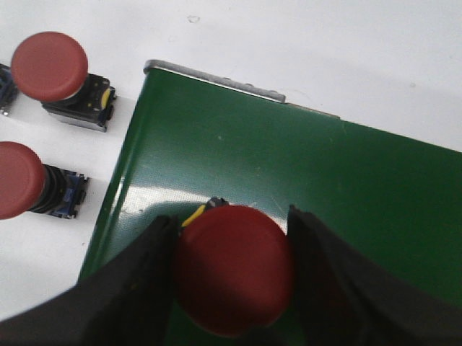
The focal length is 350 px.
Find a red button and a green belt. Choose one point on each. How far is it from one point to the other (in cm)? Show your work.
Red button: pixel (232, 269), depth ≈ 10.8 cm
Green belt: pixel (346, 187), depth ≈ 19.2 cm
Gap across the image ≈ 6.4 cm
Depth gap = 19.2 - 10.8 = 8.4 cm
Straight-line distance = √(gap across the image² + depth gap²) = √(6.4² + 8.4²) = 10.6 cm
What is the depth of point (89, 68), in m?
0.263
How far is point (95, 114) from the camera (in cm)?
22.1
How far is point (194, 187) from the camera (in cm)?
18.5
